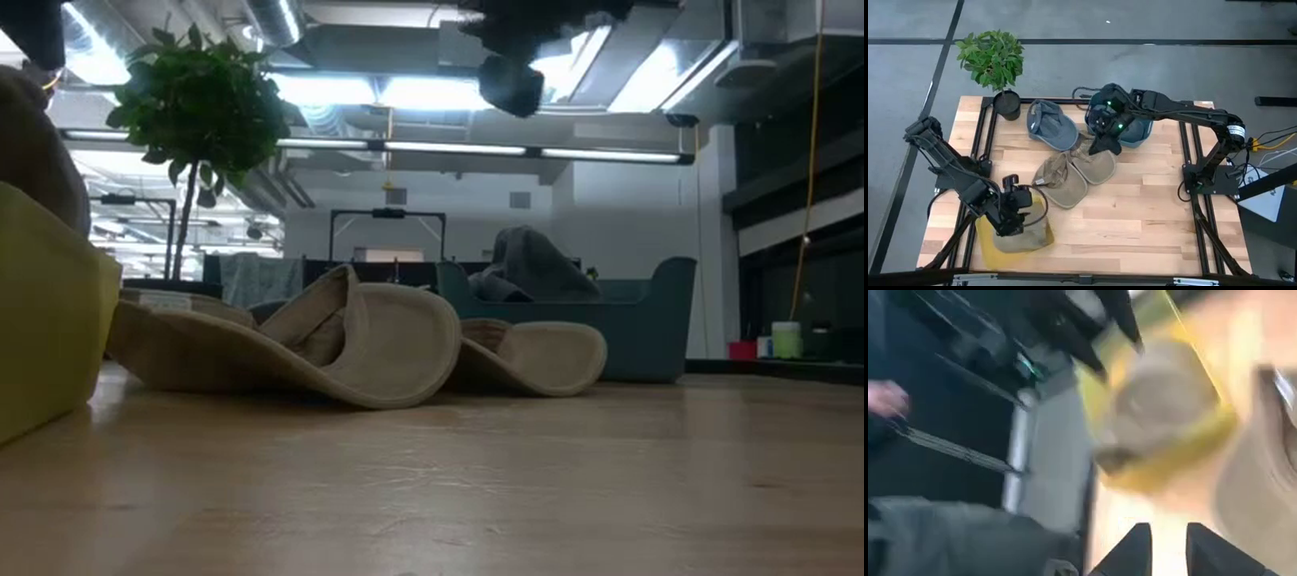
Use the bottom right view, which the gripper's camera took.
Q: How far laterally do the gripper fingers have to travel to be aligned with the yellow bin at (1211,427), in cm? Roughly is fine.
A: Right by 8 cm
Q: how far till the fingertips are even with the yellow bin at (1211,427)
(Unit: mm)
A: 307 mm
